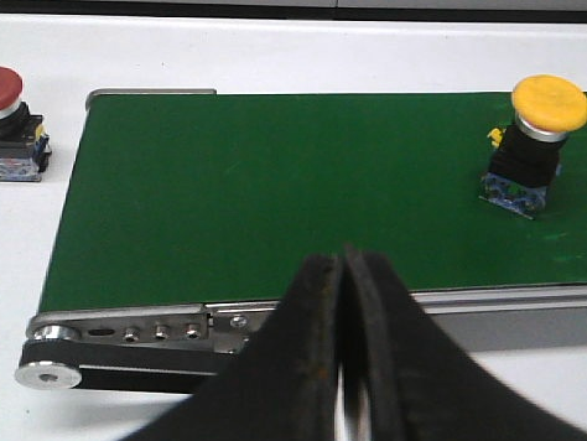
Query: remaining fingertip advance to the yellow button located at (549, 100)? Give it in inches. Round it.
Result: 8 inches
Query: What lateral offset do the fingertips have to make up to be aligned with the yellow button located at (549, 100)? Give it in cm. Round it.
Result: 11 centimetres to the right
